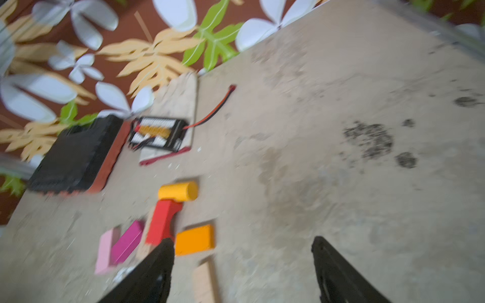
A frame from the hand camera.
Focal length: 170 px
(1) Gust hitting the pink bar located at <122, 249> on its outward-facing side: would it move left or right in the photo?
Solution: right
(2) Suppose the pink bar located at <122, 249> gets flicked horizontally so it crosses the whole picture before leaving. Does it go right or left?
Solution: right
